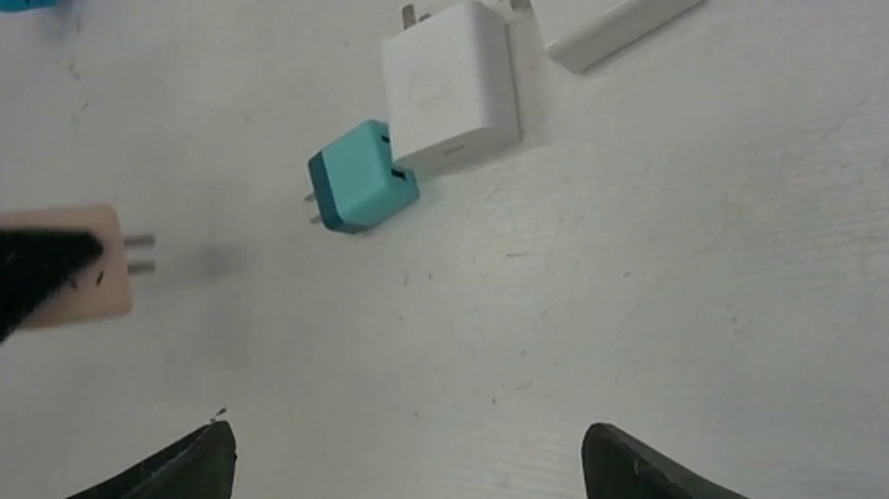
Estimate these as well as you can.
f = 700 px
With the white plug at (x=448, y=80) as the fixed target, is the blue cube socket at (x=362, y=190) moved down or up in the image?
A: up
B: down
Answer:
A: up
Considering only width, is the white plug too wide to pass between fingers opened to 10 cm?
A: Yes
B: No
Answer:
B: No
